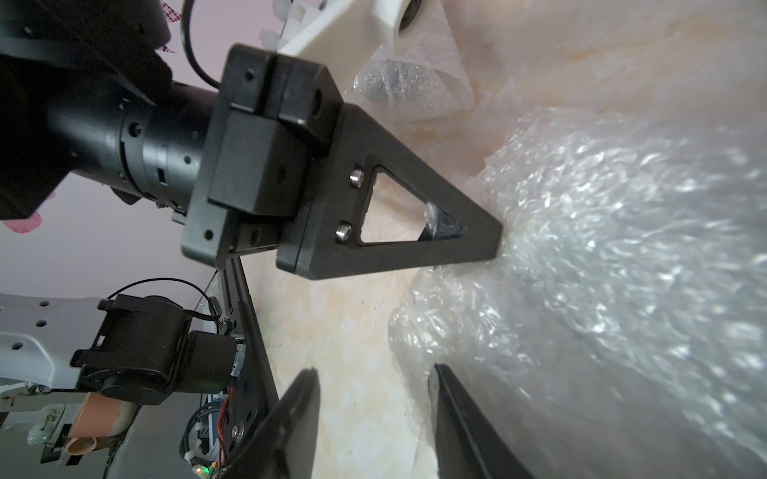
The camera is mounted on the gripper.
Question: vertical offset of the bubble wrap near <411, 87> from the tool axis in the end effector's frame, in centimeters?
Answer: Go 8.8cm up.

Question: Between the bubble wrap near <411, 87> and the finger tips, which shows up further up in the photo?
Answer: In the photo, the bubble wrap near <411, 87> appears further up.

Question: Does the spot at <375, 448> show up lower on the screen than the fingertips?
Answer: Yes.

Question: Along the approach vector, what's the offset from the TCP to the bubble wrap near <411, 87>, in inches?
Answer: 8.1in in the pointing direction.

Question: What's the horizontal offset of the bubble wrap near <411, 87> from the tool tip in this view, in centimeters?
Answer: Should be 3.1cm right.

